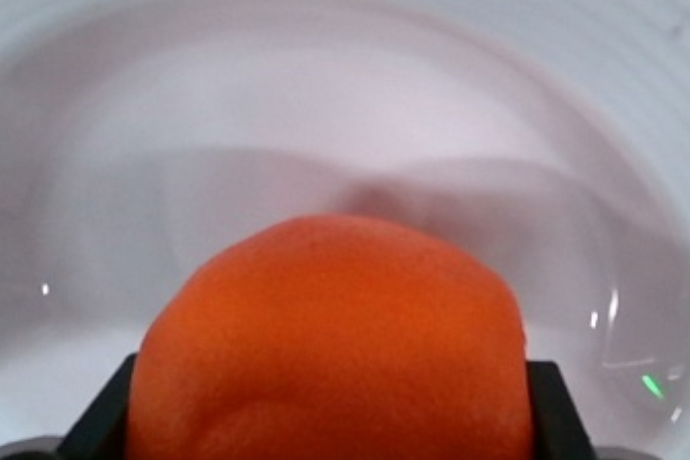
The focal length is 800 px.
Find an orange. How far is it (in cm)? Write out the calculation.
Pixel: (329, 422)
Opposite edges: (130, 408), (528, 408)
Span in the image = 528 − 130 = 398 px
Physical span ≈ 6.1 cm
Depth = focal length × physical span ÷ span in the image = 800 × 6.1 ÷ 398 = 12.3 cm
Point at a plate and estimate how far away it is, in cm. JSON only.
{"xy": [136, 27], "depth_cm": 13.6}
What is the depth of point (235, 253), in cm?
13.4
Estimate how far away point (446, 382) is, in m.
0.117
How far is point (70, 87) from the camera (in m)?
0.143
